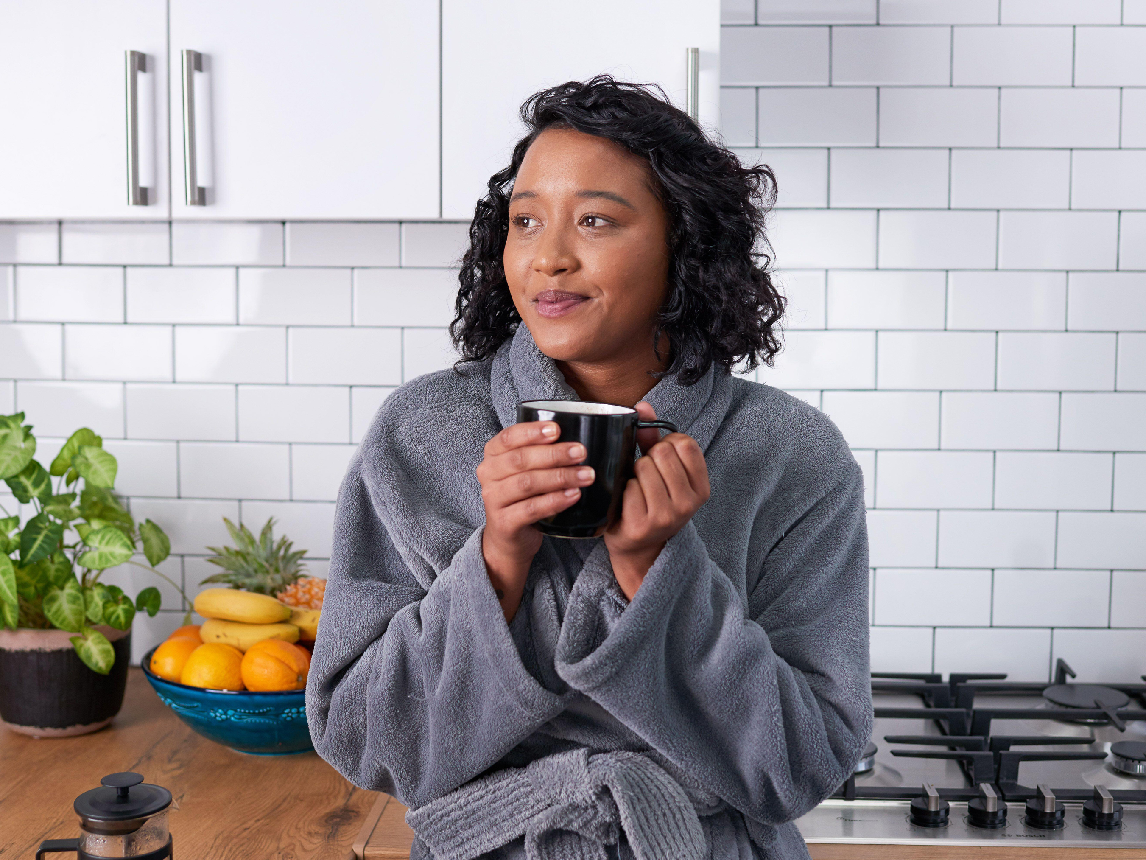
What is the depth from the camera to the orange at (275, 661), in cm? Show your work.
Edge pixels: (240, 665), (309, 664)
True span parallel to the image plane ≈ 9.9 cm
Apparent span = √((309 − 240)² + (665 − 664)²) = 69 px
Focal length ≈ 1040 px
Depth = focal length × true span ÷ apparent span = 1040 × 9.9 ÷ 69 = 149.2 cm
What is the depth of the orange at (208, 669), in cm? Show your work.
Edge pixels: (180, 680), (242, 680)
True span parallel to the image plane ≈ 9.1 cm
Apparent span = 242 − 180 = 62 px
Depth = focal length × true span ÷ apparent span = 1040 × 9.1 ÷ 62 = 152.6 cm
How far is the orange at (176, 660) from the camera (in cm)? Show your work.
Edge pixels: (185, 636), (160, 677)
True span parallel to the image plane ≈ 7.2 cm
Apparent span = √((185 − 160)² + (677 − 636)²) = 48 px
Depth = focal length × true span ÷ apparent span = 1040 × 7.2 ÷ 48 = 156.0 cm
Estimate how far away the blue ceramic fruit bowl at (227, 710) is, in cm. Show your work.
Edge pixels: (148, 680), (308, 725)
True span parallel to the image plane ≈ 24.1 cm
Apparent span = √((308 − 148)² + (725 − 680)²) = 166 px
Depth = focal length × true span ÷ apparent span = 1040 × 24.1 ÷ 166 = 151.0 cm
